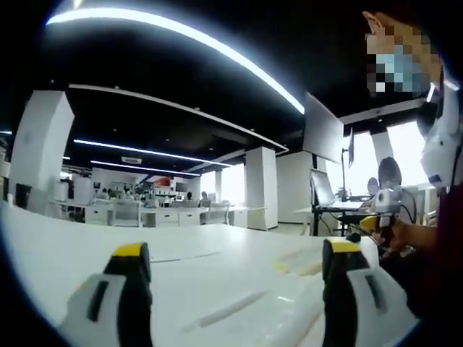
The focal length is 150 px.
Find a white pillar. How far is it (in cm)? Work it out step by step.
Location: (261, 163)
Edge pixels: (246, 188), (276, 187)
Size in the image = sqrt((276 - 246)^2 + (188 - 187)^2) = 30 px
Actual size: about 101.6 cm
Distance from the camera = focal length * actual size / size in the image = 150 * 101.6 / 30 = 508.0 cm
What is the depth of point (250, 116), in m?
3.499
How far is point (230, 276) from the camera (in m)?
0.354
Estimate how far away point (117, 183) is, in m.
5.271
